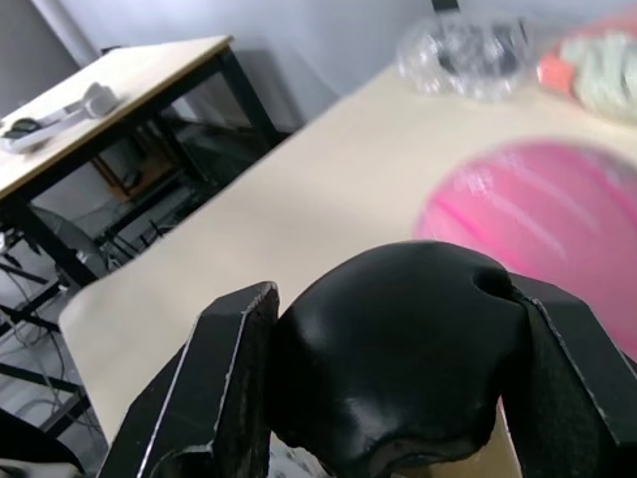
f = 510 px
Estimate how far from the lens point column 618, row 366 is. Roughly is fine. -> 63mm
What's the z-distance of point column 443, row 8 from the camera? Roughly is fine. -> 1008mm
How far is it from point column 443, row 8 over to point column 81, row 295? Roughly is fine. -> 846mm
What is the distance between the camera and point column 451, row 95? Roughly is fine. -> 749mm
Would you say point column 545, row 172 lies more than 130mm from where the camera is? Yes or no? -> yes
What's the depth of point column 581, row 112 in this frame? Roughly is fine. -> 574mm
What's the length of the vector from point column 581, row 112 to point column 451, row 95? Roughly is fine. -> 214mm
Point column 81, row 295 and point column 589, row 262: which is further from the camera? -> point column 81, row 295
